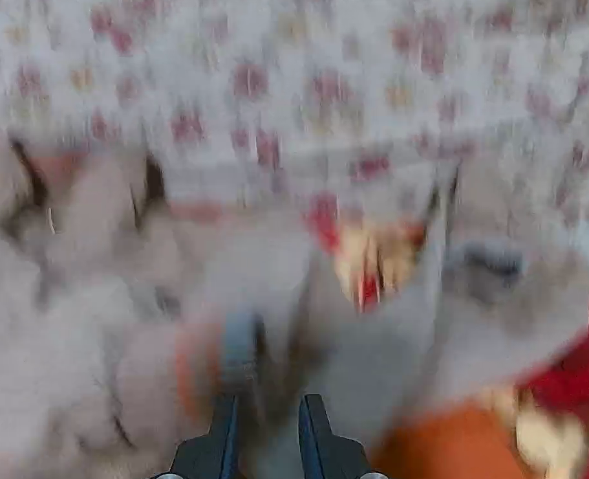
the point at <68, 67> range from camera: 0.280 metres
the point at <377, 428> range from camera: 0.141 metres
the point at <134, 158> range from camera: 0.273 metres
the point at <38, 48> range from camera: 0.275 metres
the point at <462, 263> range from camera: 0.239 metres
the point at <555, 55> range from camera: 0.313 metres
